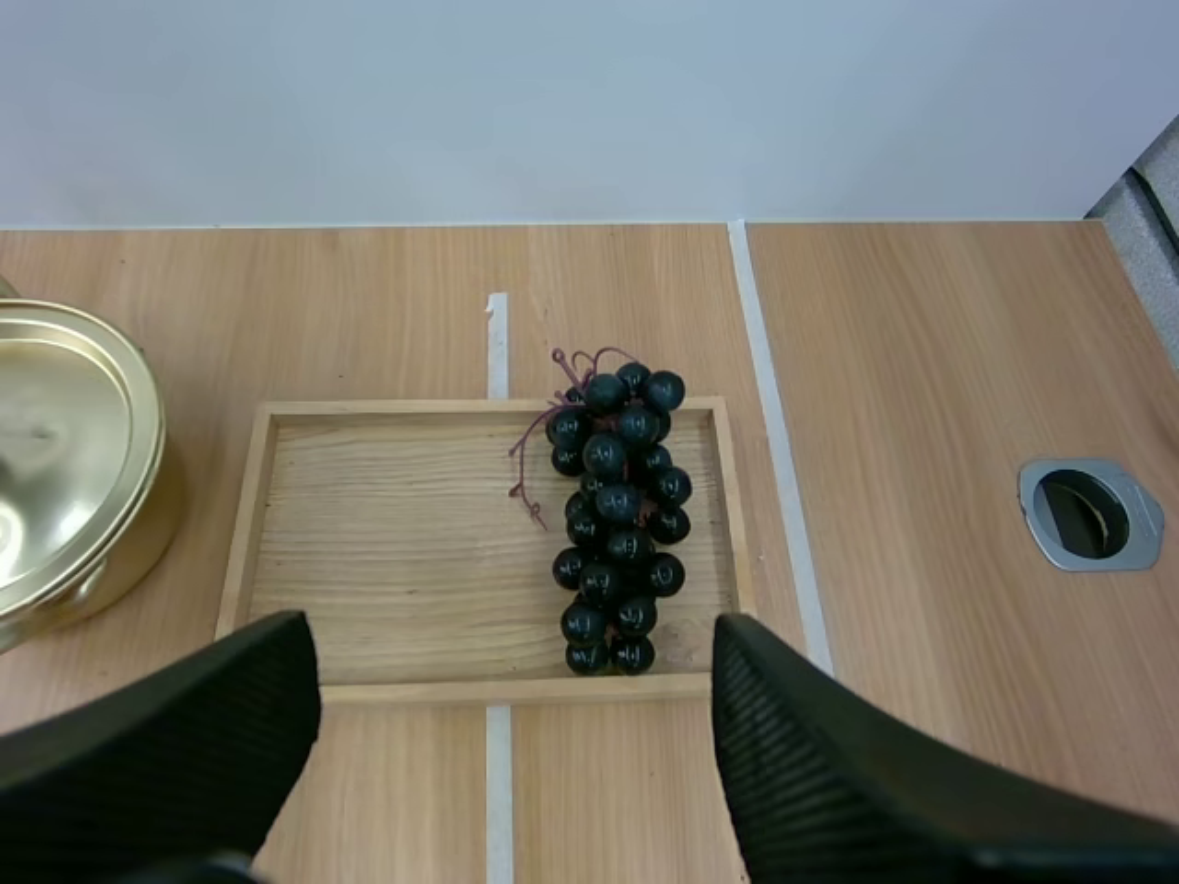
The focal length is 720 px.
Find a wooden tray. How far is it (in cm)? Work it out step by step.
Pixel: (382, 525)
Edge pixels: (484, 400), (485, 702)
Size in pixels = √((485 - 484)² + (702 - 400)²) = 302 px
Real size ≈ 15.9 cm
Distance from the camera = focal length × real size / size in pixels = 720 × 15.9 / 302 = 37.9 cm
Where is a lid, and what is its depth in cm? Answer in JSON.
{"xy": [80, 400], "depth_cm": 33.5}
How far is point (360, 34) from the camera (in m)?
0.356
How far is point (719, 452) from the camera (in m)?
0.392
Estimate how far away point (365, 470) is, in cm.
39.2
